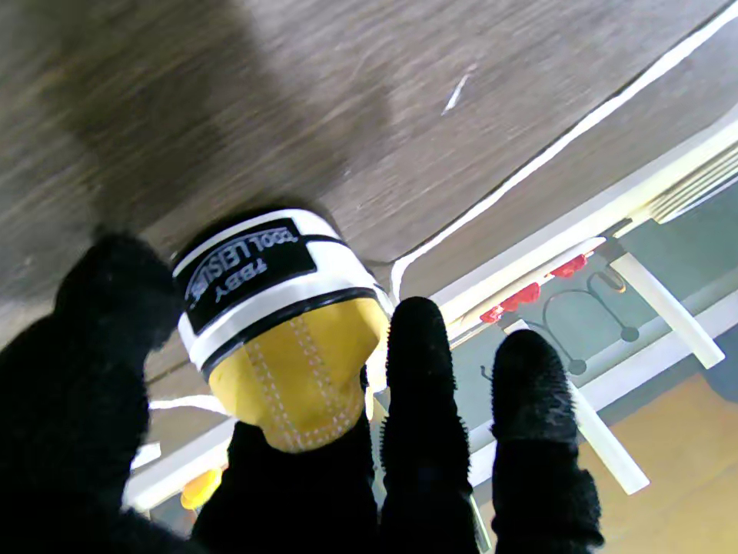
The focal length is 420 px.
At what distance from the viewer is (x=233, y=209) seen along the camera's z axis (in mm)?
106

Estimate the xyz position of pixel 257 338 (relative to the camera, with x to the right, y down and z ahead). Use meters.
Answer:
(-0.027, 0.015, 0.099)

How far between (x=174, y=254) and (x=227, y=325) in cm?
2.7

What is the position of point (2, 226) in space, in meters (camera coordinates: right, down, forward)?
(-0.067, -0.009, 0.073)

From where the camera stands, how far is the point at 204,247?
0.106 metres

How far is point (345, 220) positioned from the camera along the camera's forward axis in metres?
0.144

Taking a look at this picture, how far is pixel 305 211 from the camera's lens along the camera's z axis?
118 mm

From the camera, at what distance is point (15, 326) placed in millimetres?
99

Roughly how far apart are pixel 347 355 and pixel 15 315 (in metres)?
0.081

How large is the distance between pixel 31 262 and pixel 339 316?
0.068m

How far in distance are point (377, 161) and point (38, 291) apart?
0.092 metres

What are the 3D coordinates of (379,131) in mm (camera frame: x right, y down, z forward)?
(2, -37, 111)

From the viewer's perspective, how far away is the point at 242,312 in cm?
10.0

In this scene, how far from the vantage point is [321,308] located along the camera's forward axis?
0.104 metres

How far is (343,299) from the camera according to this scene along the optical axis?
0.351 feet

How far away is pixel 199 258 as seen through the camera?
0.106 m
